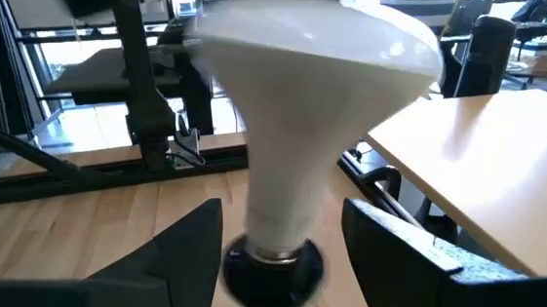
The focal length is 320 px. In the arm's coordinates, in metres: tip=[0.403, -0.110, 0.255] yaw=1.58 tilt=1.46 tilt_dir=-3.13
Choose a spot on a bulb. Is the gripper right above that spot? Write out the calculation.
Bulb: pixel (322, 64)
Spot straight below the gripper: (284, 284)
Offset right in the picture ≈ 0.009 m
Offset up in the picture ≈ 0.000 m
Picture right, in the arm's axes = (cos(yaw), sin(yaw)) = (cos(1.58), sin(1.58)) = (-0.009, 1.000)
Picture up, in the arm's axes = (-sin(yaw), cos(yaw)) = (-1.000, -0.009)
Move = offset right × picture right + offset up × picture up = 0.009 × (-0.009, 1.000) + 0.000 × (-1.000, -0.009) = (0.000, 0.009) m
New position = tip + move = (0.403, -0.110) + (0.000, 0.009) = (0.403, -0.101) m
Length of the move = √(0.000² + 0.009²) = 0.009 m
Lined up (within 0.02 m)? 0.009 < 0.02, so yes
